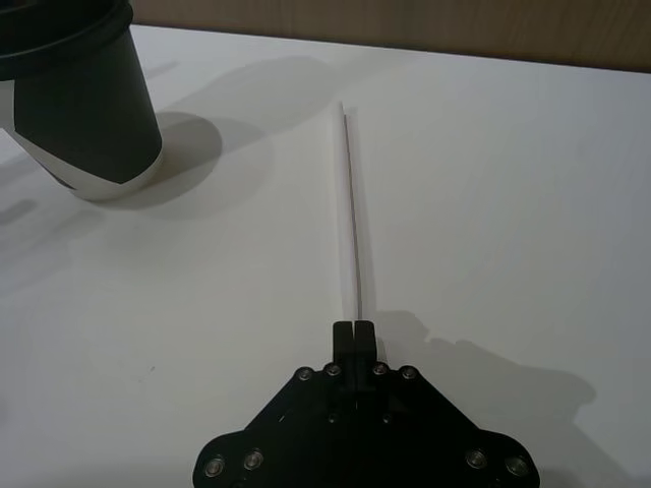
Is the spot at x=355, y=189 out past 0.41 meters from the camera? no
